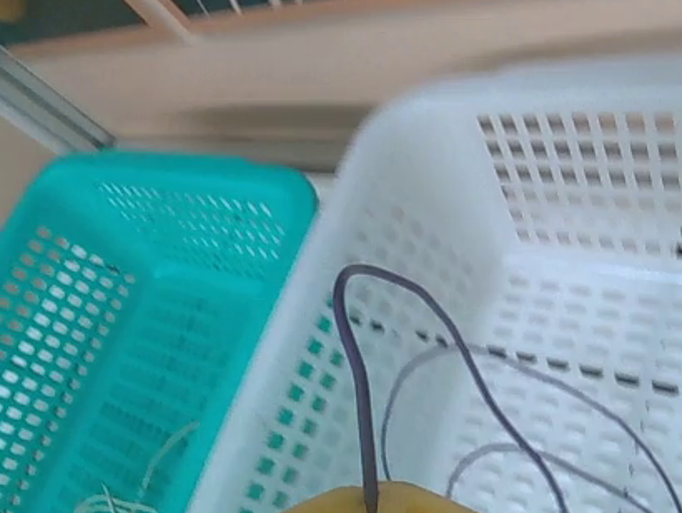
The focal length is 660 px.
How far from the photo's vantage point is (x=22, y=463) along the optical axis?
448 millimetres

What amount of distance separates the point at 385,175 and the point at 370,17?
0.109 meters

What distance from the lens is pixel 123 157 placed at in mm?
403

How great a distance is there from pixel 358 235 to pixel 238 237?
0.390 feet

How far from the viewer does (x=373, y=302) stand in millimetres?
296

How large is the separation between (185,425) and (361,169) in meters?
0.219

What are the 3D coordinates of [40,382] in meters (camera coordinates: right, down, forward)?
(-0.207, 0.087, 0.454)

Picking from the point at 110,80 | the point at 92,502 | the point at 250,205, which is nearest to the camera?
the point at 250,205

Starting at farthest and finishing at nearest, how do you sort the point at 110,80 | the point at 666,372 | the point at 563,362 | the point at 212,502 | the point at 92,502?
1. the point at 110,80
2. the point at 92,502
3. the point at 563,362
4. the point at 666,372
5. the point at 212,502

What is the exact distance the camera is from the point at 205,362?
0.432 metres

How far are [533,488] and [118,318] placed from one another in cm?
32.4

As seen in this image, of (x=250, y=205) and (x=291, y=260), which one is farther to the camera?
(x=250, y=205)

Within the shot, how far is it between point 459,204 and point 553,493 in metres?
0.139

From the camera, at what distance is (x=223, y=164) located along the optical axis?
0.346 m

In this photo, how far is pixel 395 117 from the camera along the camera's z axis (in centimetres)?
29.7

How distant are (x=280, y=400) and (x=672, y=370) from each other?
16.9cm

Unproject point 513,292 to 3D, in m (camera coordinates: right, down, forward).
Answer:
(0.088, 0.018, 0.333)

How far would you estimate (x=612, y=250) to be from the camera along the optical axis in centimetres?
31.0

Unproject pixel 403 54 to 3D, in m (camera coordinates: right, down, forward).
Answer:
(0.035, -0.114, 0.374)

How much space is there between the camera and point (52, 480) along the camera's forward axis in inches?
17.83

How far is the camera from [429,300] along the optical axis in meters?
0.310

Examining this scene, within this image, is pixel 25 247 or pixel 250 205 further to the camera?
pixel 25 247

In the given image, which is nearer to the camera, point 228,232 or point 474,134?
point 474,134
